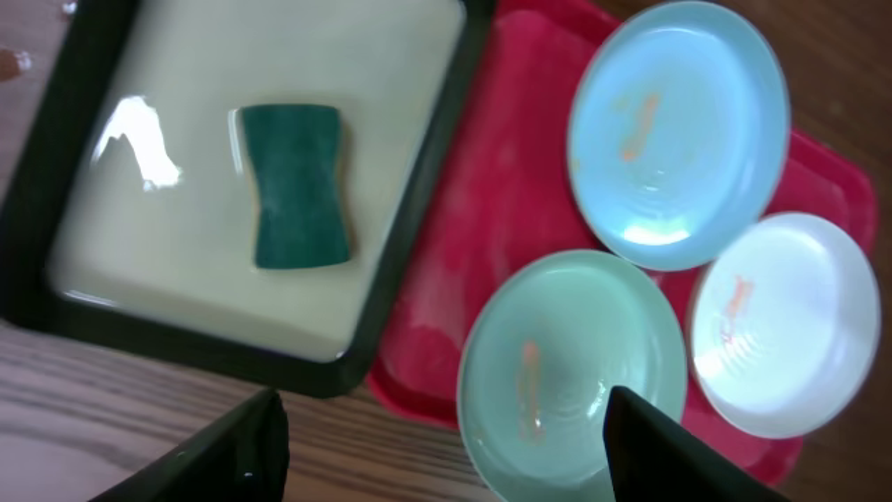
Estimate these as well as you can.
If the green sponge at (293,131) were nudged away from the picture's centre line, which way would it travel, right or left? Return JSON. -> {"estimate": "left"}
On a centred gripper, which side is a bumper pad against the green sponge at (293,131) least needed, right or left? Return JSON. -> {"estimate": "right"}
